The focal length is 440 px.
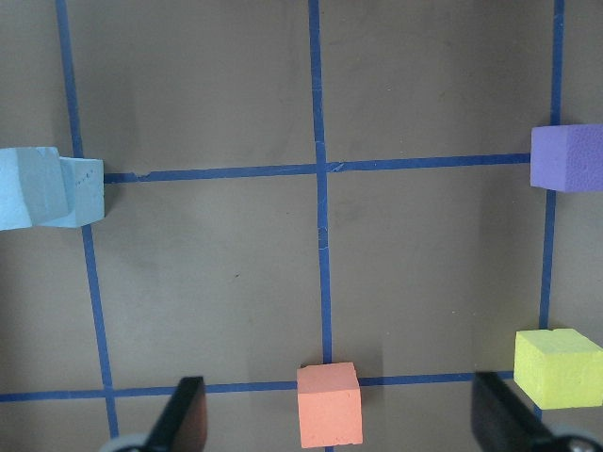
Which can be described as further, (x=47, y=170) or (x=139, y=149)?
(x=139, y=149)

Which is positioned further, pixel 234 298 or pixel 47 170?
pixel 234 298

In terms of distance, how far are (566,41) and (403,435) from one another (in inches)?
17.63

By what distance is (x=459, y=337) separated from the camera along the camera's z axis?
0.478 m

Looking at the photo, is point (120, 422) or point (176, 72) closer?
point (176, 72)

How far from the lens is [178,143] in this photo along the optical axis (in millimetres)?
440

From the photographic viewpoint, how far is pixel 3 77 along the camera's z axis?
0.428m

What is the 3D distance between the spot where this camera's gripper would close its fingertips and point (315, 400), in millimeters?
288

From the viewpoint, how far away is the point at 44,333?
47.4 centimetres

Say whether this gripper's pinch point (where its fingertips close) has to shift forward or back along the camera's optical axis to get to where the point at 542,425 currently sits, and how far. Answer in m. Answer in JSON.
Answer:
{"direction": "back", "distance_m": 0.047}

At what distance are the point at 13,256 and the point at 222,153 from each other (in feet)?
0.813

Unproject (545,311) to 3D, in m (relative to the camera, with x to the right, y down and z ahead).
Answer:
(0.262, 0.092, 0.473)

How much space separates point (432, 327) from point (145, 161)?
349mm

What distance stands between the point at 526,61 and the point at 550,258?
20.3cm

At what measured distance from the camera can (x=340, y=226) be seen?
1.494 feet

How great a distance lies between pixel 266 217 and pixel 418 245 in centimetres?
16.2

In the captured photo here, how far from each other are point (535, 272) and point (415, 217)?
0.144 meters

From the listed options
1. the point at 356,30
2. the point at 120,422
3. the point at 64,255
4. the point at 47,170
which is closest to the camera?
the point at 47,170

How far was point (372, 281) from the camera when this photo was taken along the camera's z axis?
0.466 m

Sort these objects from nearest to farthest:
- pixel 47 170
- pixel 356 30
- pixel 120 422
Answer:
1. pixel 47 170
2. pixel 356 30
3. pixel 120 422

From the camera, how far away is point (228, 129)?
1.435 ft

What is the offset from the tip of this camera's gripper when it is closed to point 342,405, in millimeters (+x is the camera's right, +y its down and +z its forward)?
(26, 117, 266)

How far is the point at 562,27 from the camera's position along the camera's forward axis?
1.384ft

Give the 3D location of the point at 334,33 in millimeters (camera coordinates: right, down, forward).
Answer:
(29, -186, 422)

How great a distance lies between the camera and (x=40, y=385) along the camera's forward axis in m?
0.484

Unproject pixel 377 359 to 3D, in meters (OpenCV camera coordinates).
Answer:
(0.081, 0.146, 0.481)

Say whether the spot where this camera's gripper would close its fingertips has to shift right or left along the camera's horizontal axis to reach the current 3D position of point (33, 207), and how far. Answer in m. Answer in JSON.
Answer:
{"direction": "left", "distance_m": 0.224}
